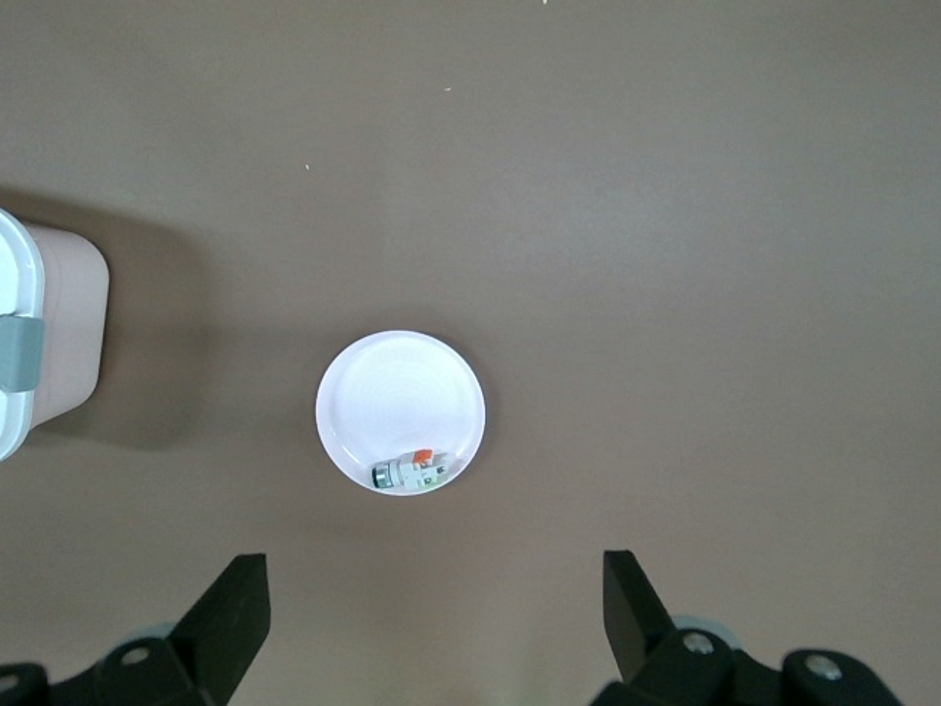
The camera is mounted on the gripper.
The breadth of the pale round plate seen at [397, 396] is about 7.2 in.
